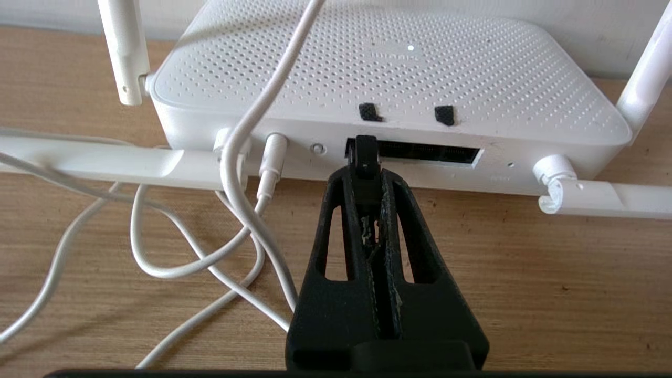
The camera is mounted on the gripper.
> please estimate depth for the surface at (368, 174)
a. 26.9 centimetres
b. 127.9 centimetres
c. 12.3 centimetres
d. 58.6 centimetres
c. 12.3 centimetres
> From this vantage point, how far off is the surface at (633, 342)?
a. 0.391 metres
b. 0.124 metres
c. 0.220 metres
b. 0.124 metres
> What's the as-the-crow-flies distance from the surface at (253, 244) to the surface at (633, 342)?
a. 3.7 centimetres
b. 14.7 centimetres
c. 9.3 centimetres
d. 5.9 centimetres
b. 14.7 centimetres
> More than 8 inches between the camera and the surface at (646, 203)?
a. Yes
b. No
b. No
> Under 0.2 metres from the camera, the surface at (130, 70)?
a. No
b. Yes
b. Yes
